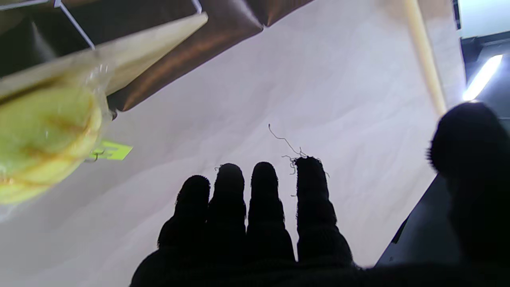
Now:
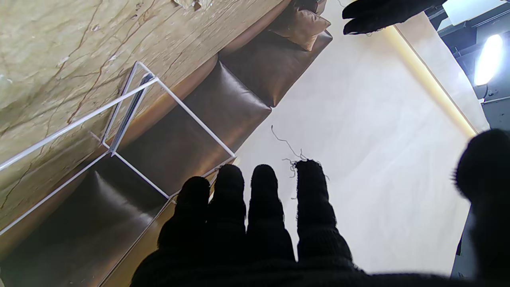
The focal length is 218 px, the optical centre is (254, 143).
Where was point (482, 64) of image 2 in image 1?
[475, 81]
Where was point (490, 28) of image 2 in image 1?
[495, 49]
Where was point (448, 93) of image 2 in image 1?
[440, 83]
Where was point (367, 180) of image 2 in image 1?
[340, 137]
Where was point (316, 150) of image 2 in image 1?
[299, 89]
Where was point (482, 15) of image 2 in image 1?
[491, 35]
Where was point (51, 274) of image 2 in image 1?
out of view
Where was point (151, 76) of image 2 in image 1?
out of view
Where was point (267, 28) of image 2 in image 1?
out of view
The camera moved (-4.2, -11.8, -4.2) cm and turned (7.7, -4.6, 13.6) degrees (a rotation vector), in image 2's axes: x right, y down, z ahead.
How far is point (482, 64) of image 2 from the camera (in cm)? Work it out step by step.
In image 1: (475, 81)
Lens distortion: too large to triangulate
Estimated depth ≈ 284.7 cm
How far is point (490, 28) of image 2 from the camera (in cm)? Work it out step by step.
In image 1: (495, 49)
Lens distortion: too large to triangulate
Estimated depth ≈ 340.8 cm
